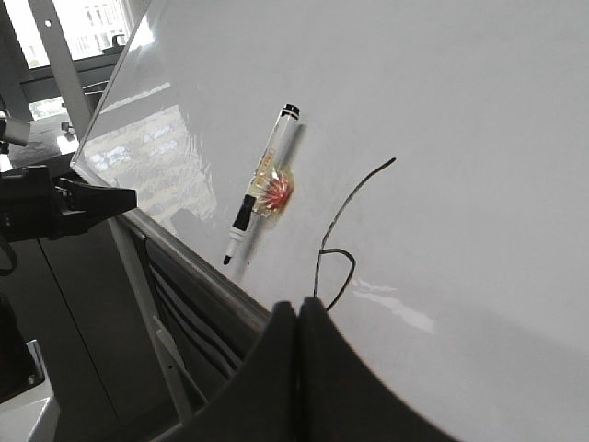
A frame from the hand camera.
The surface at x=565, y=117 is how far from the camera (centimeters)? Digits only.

23

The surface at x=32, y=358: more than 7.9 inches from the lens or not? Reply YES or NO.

YES

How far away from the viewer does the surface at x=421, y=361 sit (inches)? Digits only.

10

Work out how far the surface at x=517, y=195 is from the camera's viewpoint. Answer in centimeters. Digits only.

24

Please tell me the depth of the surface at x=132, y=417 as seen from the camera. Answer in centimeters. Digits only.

125

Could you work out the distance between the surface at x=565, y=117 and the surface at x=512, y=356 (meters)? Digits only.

0.12

